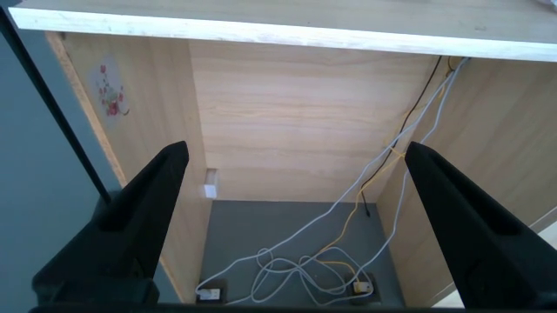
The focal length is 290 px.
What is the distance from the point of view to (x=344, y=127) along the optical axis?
982 mm

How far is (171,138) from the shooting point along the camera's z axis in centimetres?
64.3

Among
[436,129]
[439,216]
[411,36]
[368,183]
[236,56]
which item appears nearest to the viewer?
[439,216]

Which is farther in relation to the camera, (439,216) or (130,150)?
(130,150)

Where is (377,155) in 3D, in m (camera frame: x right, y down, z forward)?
(0.357, -0.031, 1.075)

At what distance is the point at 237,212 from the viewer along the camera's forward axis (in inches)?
47.21

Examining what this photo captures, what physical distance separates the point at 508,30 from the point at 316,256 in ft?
3.12

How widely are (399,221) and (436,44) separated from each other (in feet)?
3.04

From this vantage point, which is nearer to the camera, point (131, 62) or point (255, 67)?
point (131, 62)

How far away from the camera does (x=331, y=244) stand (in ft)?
3.75

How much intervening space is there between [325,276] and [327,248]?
104 millimetres

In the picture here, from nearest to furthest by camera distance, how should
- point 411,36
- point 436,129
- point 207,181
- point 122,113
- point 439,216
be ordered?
point 439,216, point 411,36, point 122,113, point 436,129, point 207,181

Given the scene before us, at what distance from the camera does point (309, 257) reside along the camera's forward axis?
110.6 centimetres

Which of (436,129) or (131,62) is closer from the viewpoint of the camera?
(131,62)

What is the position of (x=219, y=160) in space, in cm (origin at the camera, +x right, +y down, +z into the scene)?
(-21.4, -1.2, 106.1)

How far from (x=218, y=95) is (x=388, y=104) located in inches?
20.59

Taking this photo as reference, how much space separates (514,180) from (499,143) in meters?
0.09

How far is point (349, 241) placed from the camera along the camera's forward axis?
1.16 meters

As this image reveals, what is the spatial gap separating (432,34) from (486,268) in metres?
0.26

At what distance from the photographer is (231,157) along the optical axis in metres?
1.06

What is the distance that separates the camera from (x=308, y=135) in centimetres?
99.8

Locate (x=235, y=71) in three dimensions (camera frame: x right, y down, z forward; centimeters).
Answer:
(-12.2, -25.7, 82.0)

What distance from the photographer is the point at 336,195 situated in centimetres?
123.7
